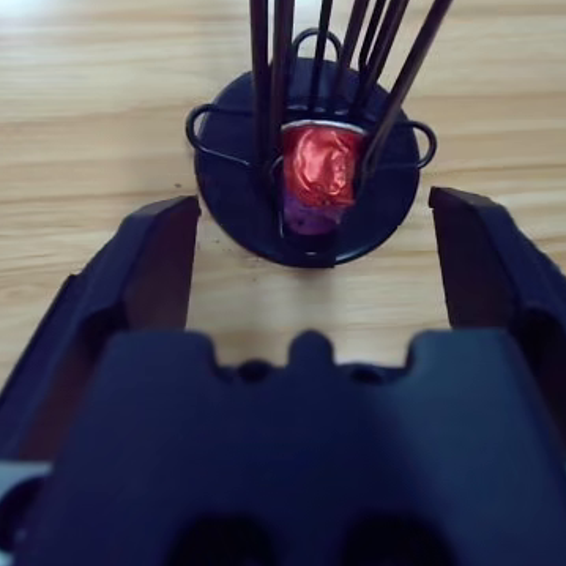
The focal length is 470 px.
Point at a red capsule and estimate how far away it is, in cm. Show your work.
Pixel: (320, 174)
Edge pixels: (283, 178), (355, 178)
Size in pixels = 355 - 283 = 72 px
Actual size ~ 2.5 cm
Depth = focal length * actual size / size in pixels = 470 * 2.5 / 72 = 16.3 cm
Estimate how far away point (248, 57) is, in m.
0.253
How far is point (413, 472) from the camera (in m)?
0.047
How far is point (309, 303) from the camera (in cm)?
21.8
